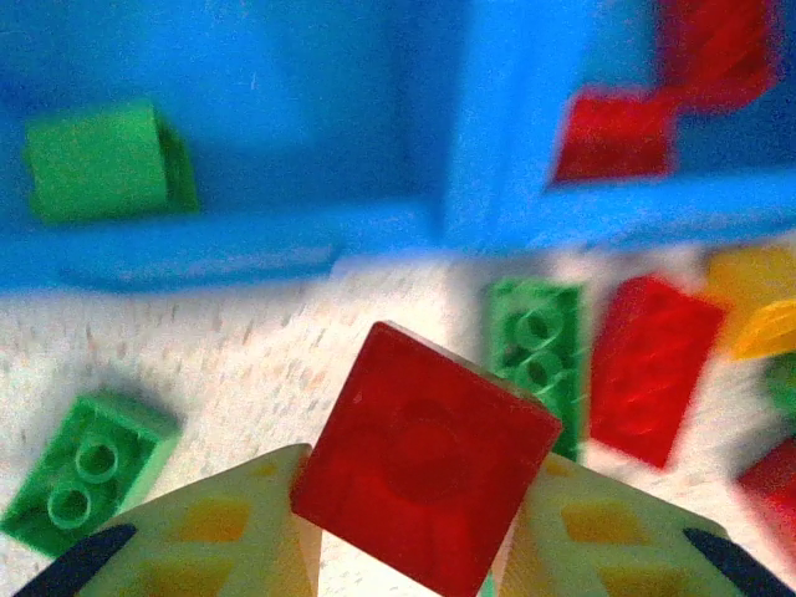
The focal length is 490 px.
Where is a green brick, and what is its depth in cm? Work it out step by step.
Location: (780, 373)
Endpoints: (780, 356), (780, 409)
Span in the image = 409 - 356 = 53 px
Physical span: about 2.1 cm
Distance = focal length * physical span / span in the image = 490 * 2.1 / 53 = 19.4 cm
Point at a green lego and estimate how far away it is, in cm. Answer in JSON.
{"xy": [112, 447], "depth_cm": 15.3}
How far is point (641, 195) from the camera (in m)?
0.14
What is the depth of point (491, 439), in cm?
7.0
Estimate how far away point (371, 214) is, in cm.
12.9
